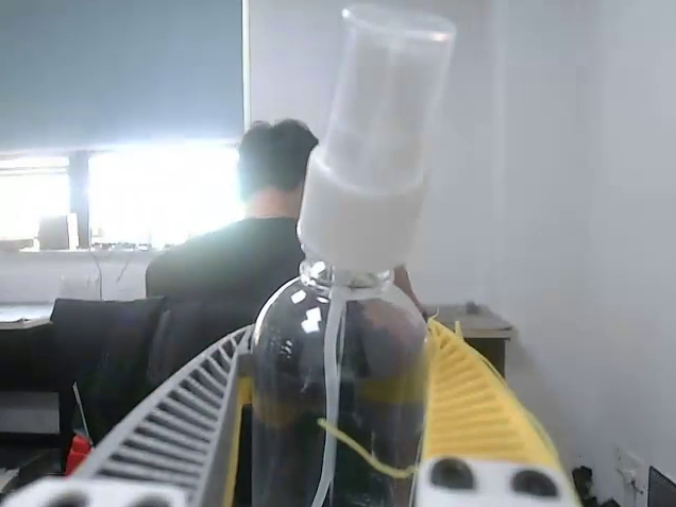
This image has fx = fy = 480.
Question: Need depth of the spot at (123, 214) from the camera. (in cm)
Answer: 265.7

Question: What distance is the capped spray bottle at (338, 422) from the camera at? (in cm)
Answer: 10.7

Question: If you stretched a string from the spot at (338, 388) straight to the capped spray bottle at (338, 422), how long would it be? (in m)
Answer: 0.008

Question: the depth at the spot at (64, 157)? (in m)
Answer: 2.662

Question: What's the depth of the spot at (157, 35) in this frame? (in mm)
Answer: 2587

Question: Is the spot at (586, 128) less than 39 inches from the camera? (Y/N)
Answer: N

